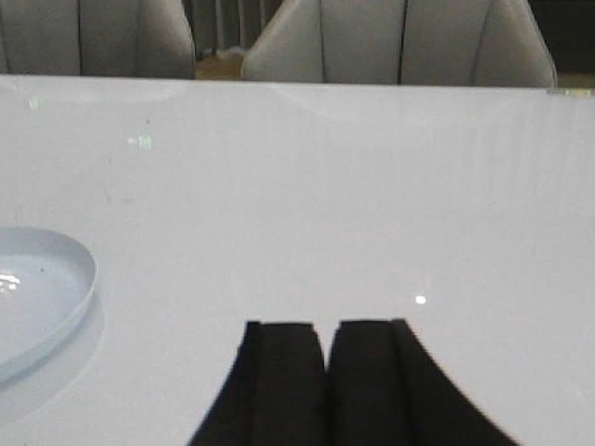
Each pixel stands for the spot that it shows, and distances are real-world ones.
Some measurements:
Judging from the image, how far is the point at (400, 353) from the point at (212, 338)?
31 cm
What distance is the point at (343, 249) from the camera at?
50 cm
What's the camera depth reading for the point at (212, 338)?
41 cm
